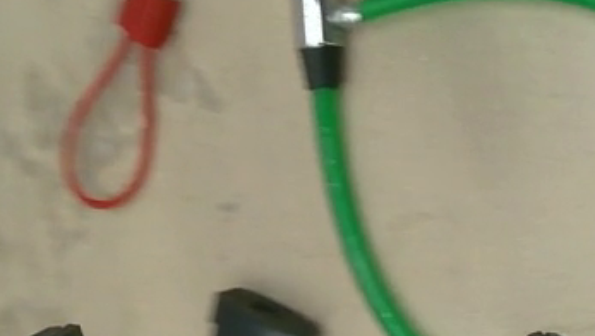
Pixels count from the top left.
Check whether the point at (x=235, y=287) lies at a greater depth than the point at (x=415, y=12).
Yes
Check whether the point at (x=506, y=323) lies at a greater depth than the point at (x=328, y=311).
No
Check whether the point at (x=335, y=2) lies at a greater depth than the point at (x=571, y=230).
Yes
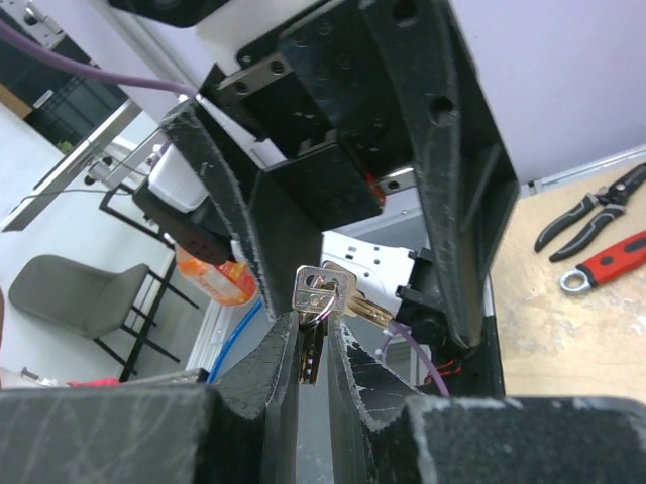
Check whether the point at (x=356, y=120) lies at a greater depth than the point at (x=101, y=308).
No
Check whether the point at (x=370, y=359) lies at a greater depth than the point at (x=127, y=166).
No
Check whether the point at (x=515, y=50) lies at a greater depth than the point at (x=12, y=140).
No
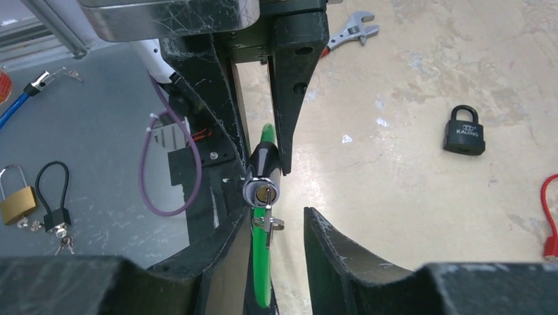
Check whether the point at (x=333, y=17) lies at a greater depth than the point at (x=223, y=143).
Yes
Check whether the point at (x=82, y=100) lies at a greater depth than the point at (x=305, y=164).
Yes
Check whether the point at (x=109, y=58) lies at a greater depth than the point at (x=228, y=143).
Yes
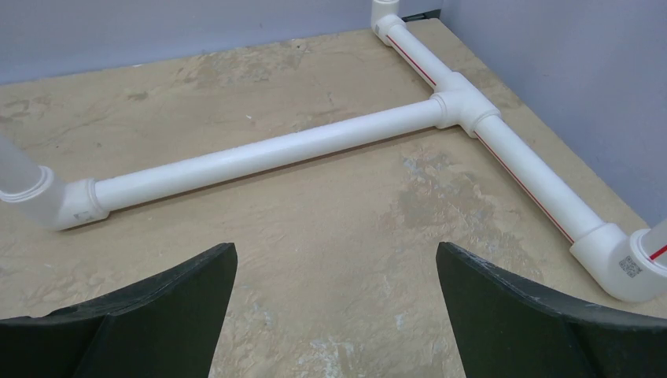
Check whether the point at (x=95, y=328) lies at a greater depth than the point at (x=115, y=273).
No
